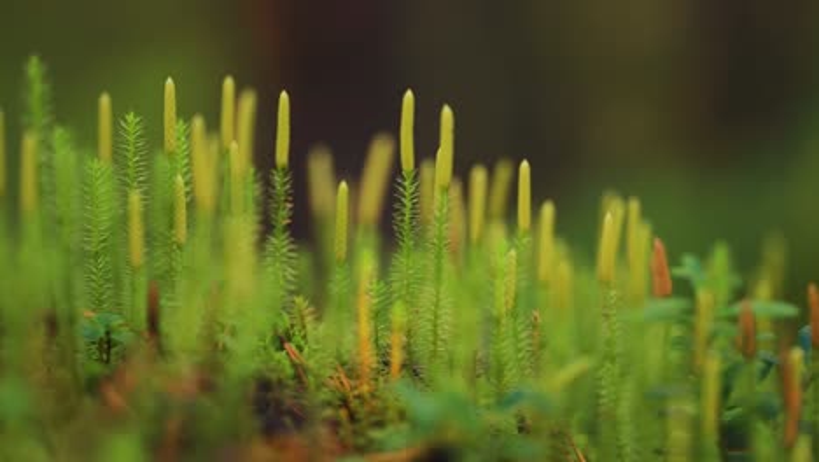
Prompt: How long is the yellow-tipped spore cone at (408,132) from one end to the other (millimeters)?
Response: Roughly 24 millimeters at its longest.

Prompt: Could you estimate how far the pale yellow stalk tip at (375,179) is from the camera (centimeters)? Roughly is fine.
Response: 57 centimeters or so.

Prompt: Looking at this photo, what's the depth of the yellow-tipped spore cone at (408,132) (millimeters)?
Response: Roughly 572 millimeters from the viewpoint.

